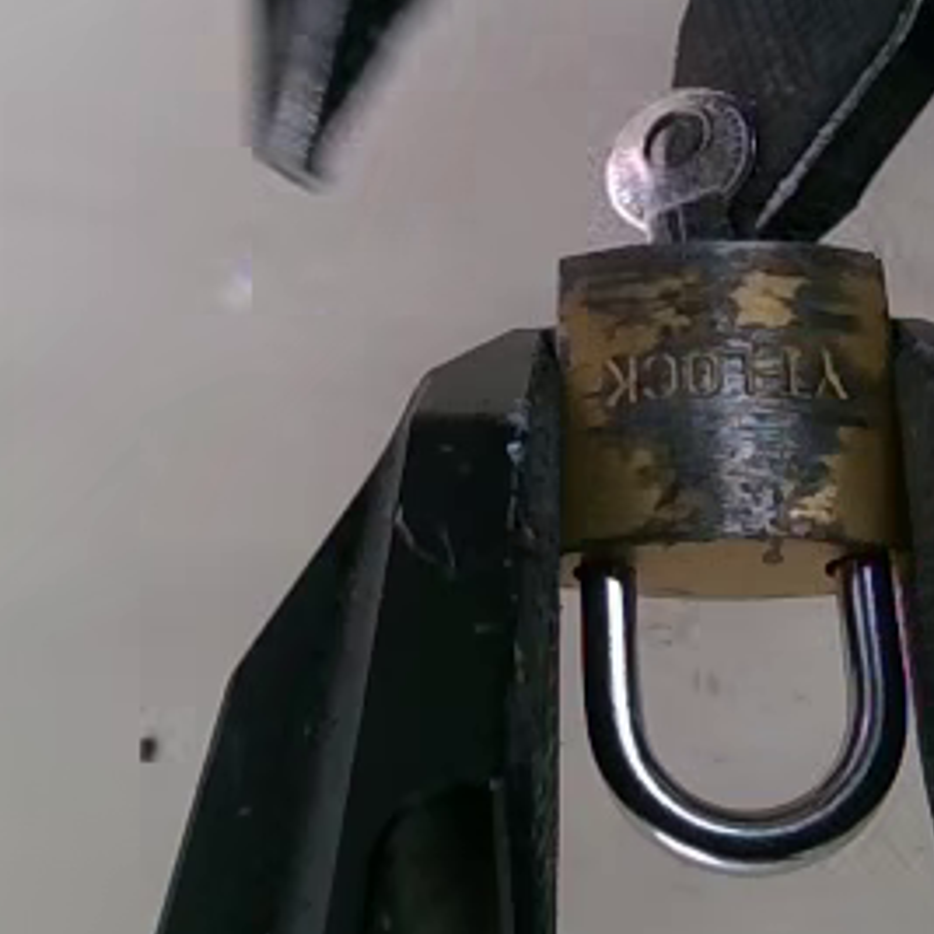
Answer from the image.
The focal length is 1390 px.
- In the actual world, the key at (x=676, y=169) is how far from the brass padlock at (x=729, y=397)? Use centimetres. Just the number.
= 2
